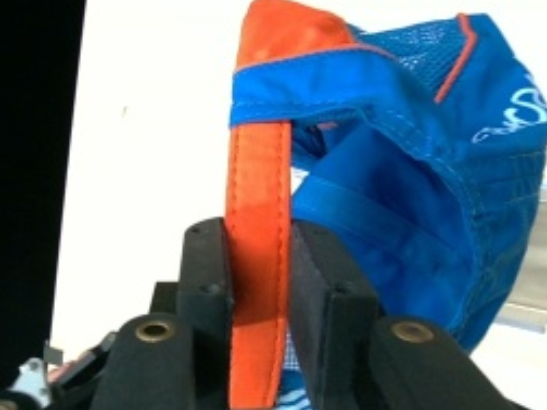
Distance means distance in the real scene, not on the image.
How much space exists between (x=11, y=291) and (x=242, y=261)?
1040mm

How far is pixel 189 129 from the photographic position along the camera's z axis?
0.460 m

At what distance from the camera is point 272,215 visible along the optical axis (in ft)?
0.357

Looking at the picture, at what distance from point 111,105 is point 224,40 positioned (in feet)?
0.583

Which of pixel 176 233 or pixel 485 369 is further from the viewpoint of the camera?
pixel 176 233

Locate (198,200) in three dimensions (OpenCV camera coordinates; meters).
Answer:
(-0.072, -0.004, 0.446)

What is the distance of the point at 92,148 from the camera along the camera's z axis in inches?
21.94

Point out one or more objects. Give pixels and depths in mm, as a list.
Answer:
- orange strap (259, 205): 110 mm

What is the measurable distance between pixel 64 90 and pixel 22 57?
0.360 ft

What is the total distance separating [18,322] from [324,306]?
43.42 inches

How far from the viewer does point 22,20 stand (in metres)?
0.911

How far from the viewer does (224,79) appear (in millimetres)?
438

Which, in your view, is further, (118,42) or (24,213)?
(24,213)

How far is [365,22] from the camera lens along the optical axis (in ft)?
1.177

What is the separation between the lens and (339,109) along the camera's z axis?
0.113m

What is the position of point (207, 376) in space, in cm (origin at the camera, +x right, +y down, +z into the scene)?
(-1.1, 2.9, 7.7)

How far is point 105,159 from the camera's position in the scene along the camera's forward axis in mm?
540

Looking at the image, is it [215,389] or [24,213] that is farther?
[24,213]
